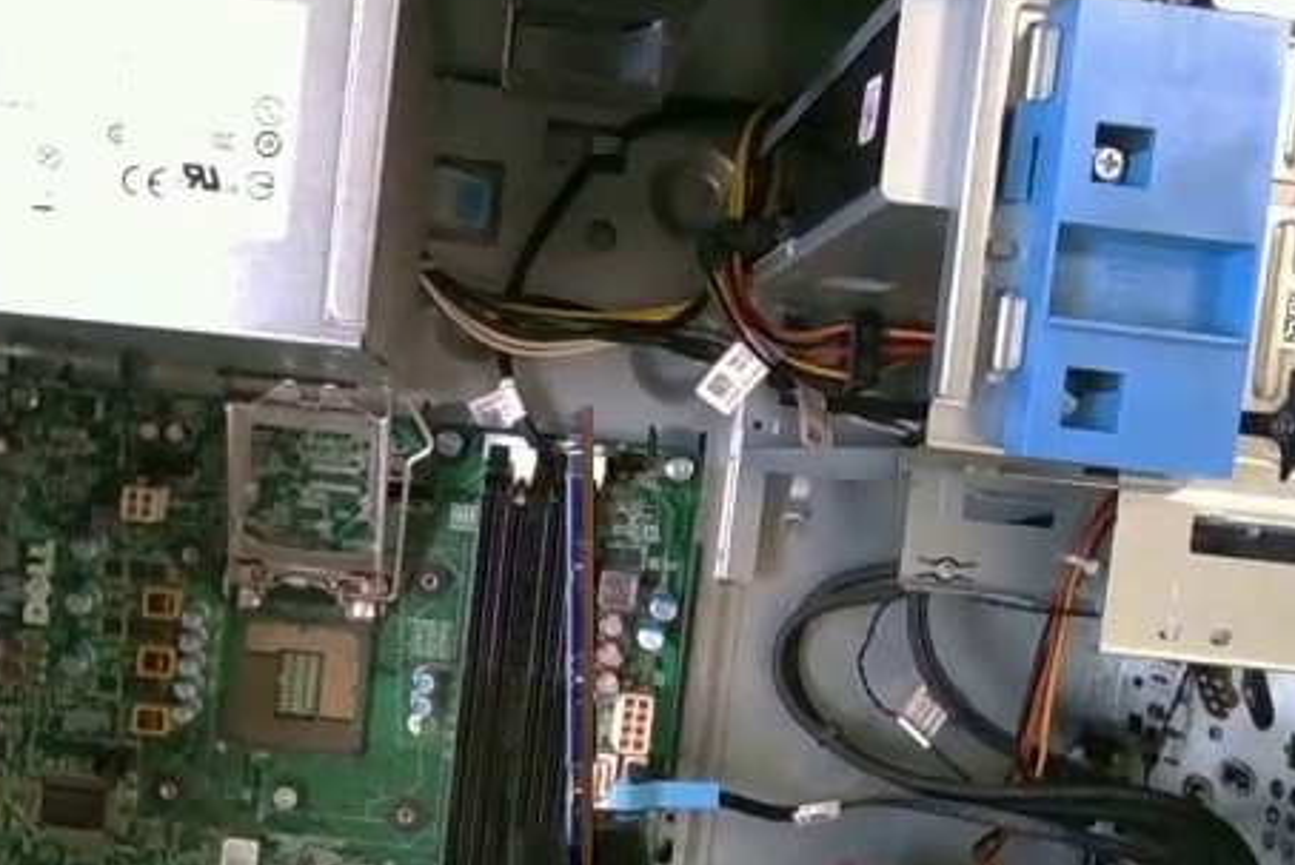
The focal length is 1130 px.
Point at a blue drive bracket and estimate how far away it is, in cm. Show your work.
Pixel: (1145, 218)
Opposite edges: (1099, 462), (1159, 4)
Span in the image = sqrt((1159 - 1099)^2 + (462 - 4)^2) = 462 px
Physical span: about 8.2 cm
Depth = focal length * physical span / span in the image = 1130 * 8.2 / 462 = 20.1 cm
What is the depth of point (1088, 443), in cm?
20.0
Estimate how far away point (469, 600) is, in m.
0.356
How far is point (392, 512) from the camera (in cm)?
34.5
